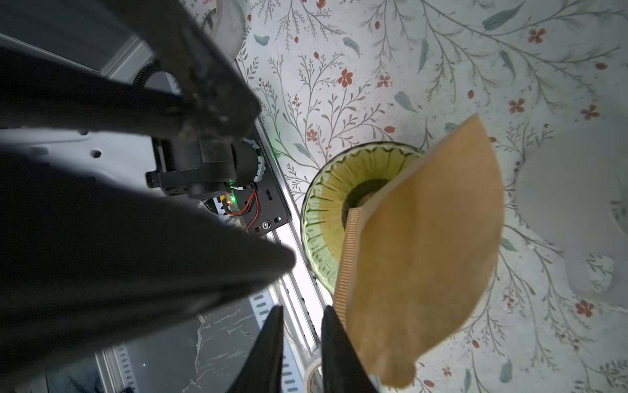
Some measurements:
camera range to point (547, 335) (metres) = 0.221
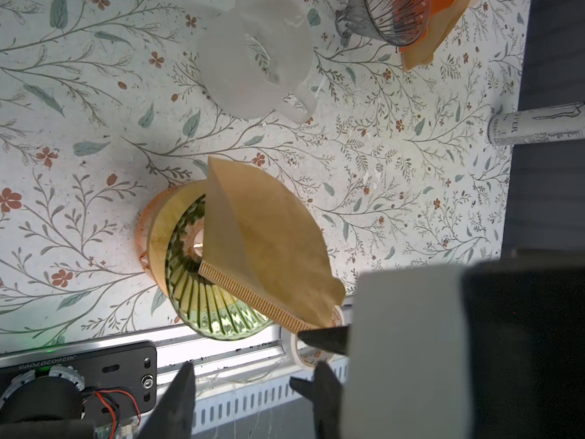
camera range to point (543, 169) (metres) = 0.735
